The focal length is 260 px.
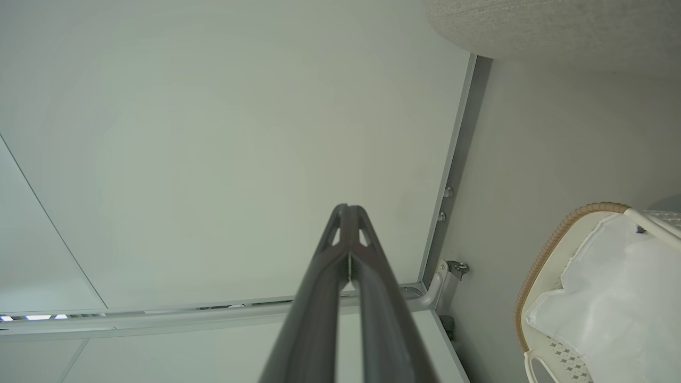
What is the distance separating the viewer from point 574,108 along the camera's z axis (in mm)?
461

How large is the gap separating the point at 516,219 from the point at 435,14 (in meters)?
0.510

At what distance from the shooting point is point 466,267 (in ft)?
2.626

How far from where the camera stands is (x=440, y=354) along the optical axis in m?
0.769

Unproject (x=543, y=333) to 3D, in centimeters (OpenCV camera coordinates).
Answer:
(32.7, 23.0, 40.8)

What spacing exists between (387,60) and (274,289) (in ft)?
2.776

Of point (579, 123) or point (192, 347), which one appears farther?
point (192, 347)

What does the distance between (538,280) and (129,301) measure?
1.255 meters

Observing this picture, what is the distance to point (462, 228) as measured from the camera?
0.843 metres

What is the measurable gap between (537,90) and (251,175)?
2.363ft

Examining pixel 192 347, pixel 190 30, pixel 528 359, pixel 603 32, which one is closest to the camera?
pixel 603 32

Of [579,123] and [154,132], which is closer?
[579,123]

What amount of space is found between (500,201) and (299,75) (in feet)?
1.949

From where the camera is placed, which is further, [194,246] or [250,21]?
[194,246]

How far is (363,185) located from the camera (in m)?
0.790

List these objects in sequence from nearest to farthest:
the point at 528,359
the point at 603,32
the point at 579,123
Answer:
the point at 603,32
the point at 528,359
the point at 579,123

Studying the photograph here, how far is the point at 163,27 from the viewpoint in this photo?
0.551m

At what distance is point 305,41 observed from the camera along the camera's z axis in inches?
23.21

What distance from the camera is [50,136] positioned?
0.622 m

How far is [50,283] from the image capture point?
2.681 ft

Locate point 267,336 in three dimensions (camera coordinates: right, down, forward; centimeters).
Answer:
(-23.9, 48.5, 85.7)

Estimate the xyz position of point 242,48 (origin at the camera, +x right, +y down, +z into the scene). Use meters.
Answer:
(-0.221, -0.324, 0.587)

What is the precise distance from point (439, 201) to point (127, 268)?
3.488 feet
